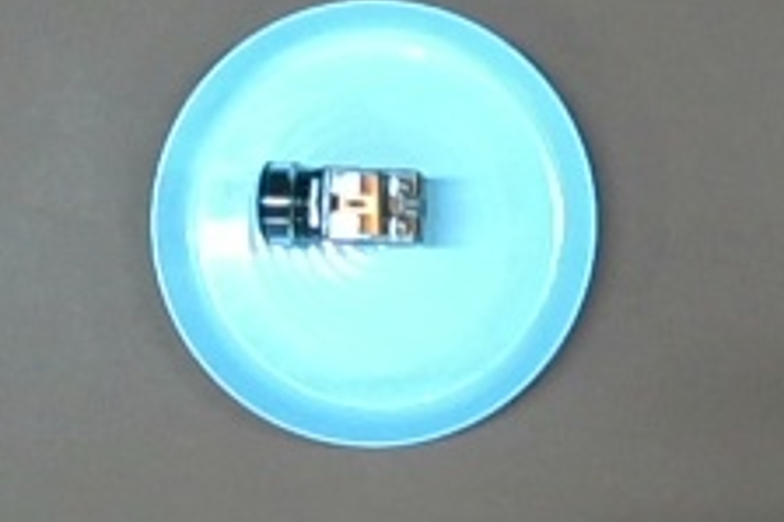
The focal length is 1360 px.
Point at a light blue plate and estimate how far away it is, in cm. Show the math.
Position in the image: (376, 348)
Endpoints: (218, 380), (530, 67)
Size in pixels = √((530 - 218)² + (380 - 67)²) = 442 px
Physical size ≈ 18.5 cm
Distance = focal length · physical size / size in pixels = 1360 · 18.5 / 442 = 56.9 cm
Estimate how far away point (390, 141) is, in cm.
57.8
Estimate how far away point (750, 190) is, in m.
0.580
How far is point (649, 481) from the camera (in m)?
0.583
